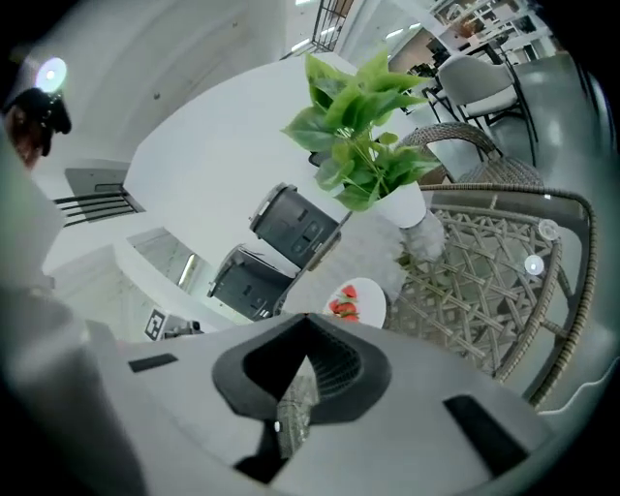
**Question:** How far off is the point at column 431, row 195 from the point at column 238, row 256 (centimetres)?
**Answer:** Roughly 152.4 cm

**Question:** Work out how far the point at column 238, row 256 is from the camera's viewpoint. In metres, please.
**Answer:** Roughly 1.400 m

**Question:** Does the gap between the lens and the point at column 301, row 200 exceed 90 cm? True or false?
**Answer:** True

